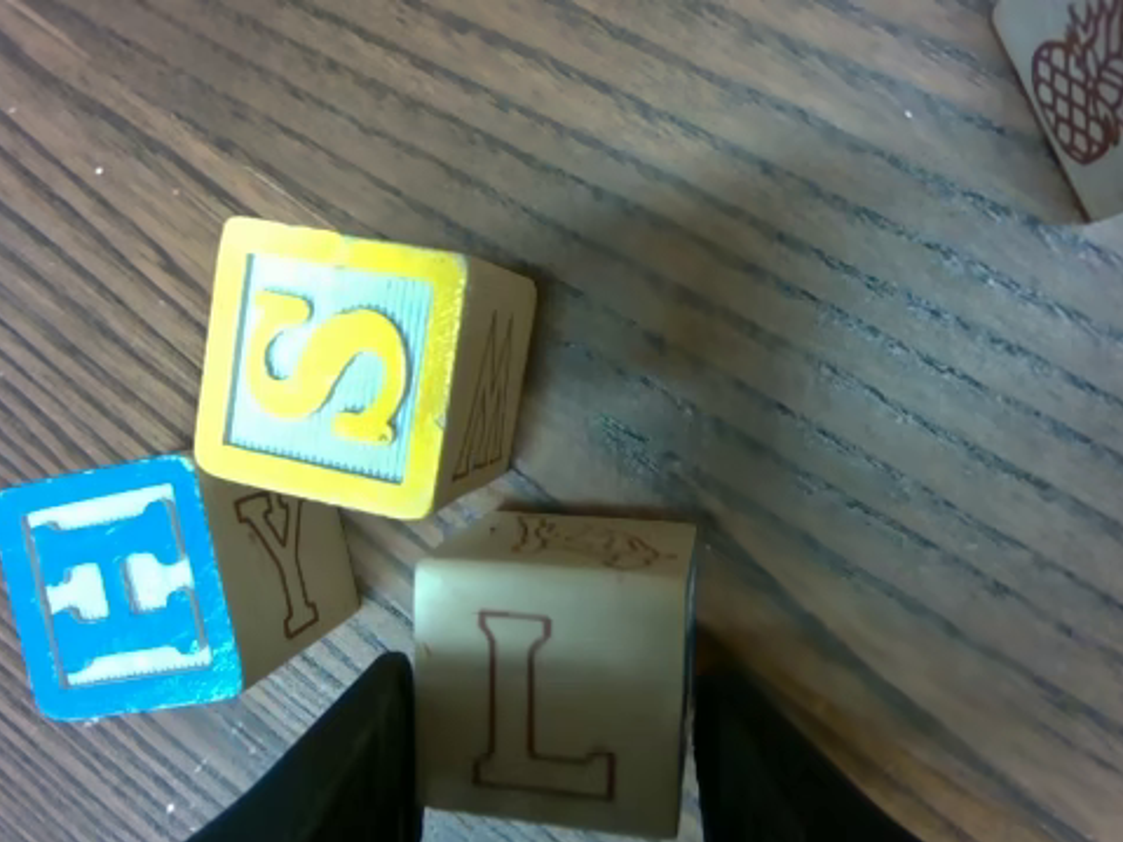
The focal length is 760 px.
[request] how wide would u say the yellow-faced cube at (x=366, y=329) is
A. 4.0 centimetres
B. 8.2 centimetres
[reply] A
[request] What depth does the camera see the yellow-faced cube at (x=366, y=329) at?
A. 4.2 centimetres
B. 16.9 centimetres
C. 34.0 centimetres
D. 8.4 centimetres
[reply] D
